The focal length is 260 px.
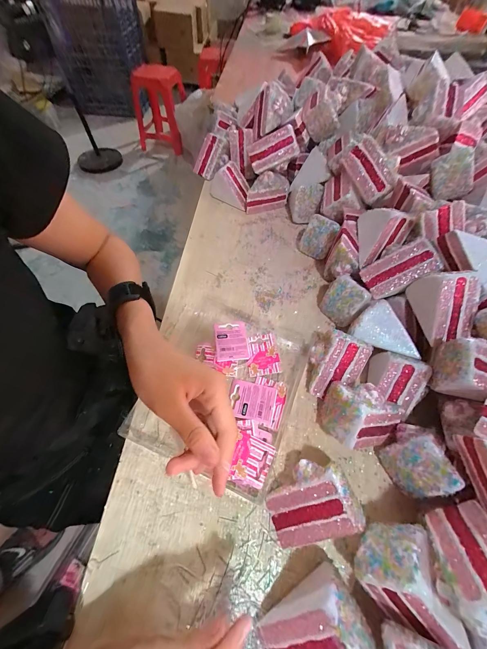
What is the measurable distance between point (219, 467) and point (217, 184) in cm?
50.8

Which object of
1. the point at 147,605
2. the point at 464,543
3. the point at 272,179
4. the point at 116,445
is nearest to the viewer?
the point at 464,543

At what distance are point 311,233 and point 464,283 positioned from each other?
229mm

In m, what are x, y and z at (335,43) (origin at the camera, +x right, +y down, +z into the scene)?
(0.372, -1.140, 1.038)

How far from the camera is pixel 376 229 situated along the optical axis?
0.377 m

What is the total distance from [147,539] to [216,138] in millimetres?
687

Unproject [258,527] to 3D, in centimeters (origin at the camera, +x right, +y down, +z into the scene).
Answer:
(1.6, 21.2, 26.7)

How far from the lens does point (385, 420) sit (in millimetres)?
286

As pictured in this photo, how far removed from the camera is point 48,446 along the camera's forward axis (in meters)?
0.294

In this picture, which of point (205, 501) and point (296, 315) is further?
point (296, 315)

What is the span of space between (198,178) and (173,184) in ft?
0.635

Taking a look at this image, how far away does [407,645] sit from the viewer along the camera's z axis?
188 millimetres

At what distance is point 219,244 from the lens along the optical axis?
471mm

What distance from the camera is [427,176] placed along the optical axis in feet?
1.347

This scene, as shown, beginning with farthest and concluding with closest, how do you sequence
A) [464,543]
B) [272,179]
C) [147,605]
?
[272,179], [147,605], [464,543]

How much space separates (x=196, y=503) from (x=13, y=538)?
846 mm

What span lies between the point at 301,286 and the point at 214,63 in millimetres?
2460

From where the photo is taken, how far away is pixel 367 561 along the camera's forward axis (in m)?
0.224

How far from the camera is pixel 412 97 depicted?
19.75 inches

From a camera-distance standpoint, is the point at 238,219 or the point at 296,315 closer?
the point at 296,315

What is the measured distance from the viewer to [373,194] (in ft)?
1.295

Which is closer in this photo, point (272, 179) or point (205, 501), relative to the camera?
point (205, 501)

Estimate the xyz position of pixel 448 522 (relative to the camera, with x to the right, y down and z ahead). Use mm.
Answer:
(180, 174, 225)
